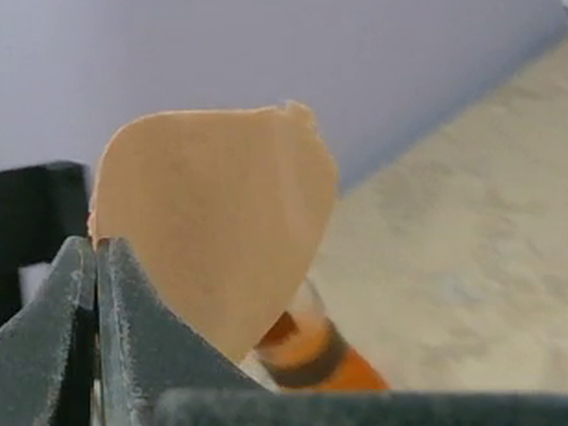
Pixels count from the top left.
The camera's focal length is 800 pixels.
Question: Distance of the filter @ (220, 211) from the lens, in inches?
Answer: 6.8 inches from the camera.

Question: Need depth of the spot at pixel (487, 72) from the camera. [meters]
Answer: Looks like 1.047 meters.

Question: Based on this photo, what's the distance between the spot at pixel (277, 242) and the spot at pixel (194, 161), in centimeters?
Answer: It comes to 2.7 centimeters.

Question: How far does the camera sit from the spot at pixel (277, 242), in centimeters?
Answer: Estimated at 18.1 centimeters.

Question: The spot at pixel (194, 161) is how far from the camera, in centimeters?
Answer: The spot at pixel (194, 161) sits about 16.9 centimeters away.

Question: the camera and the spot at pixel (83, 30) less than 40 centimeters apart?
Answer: no

